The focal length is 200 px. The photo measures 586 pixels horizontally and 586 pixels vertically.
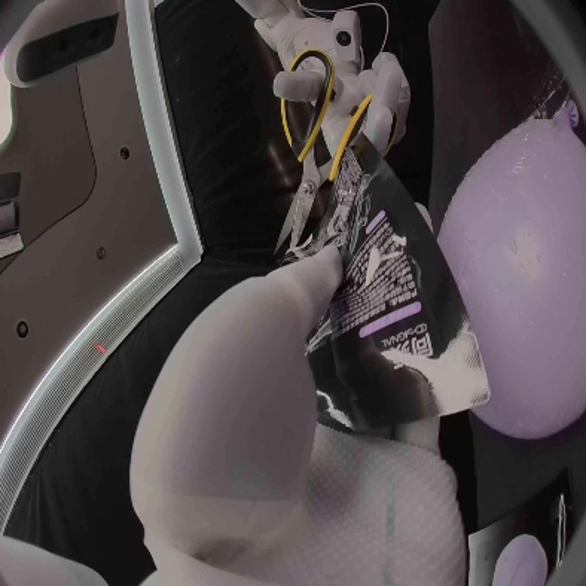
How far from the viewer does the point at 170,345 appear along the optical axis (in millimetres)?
992

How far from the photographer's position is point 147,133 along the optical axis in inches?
40.97

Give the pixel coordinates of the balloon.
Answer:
(539, 289)

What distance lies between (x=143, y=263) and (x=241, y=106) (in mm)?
1082

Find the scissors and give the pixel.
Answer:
(313, 161)

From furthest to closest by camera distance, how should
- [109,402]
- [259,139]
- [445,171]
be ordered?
[259,139]
[109,402]
[445,171]

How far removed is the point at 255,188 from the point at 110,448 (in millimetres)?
1457

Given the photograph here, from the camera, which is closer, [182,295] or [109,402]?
[109,402]

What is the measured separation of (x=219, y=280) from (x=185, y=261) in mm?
423

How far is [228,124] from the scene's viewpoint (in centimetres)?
111.5

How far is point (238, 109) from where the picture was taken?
1.051m

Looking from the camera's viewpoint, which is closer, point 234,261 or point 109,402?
point 109,402

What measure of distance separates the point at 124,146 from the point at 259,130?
903 millimetres

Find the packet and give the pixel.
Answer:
(385, 310)

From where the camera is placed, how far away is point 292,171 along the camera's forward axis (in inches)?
45.55

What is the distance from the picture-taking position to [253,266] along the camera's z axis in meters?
1.396

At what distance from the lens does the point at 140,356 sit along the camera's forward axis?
3.183ft

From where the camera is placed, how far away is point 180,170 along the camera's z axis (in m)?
1.332

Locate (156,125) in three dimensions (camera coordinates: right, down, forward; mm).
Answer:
(-952, -1000, 1082)

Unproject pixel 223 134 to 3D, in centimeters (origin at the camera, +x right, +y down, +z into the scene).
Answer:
(-44.4, -85.8, 115.9)
